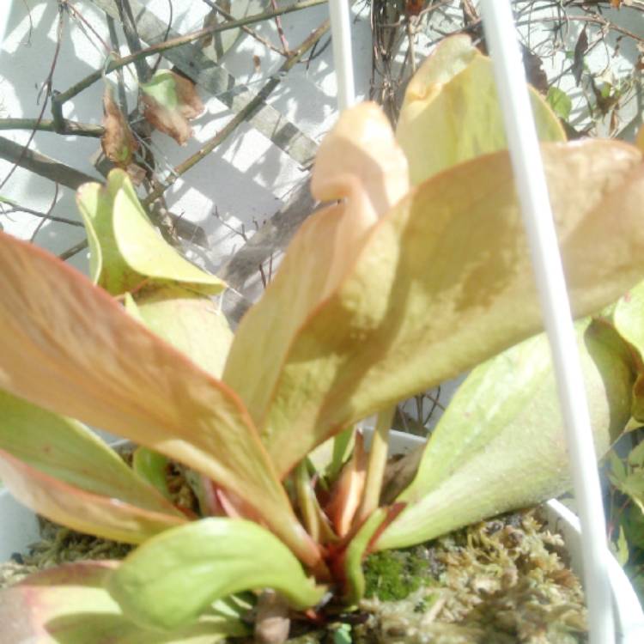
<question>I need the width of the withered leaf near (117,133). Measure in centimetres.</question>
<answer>2.0 cm</answer>
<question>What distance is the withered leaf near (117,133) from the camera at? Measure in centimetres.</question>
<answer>66.0 cm</answer>
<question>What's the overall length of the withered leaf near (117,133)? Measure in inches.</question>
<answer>2.1 in</answer>
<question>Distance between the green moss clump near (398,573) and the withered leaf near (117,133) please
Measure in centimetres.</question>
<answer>41.7 cm</answer>
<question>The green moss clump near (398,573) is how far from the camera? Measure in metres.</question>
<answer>0.336 m</answer>
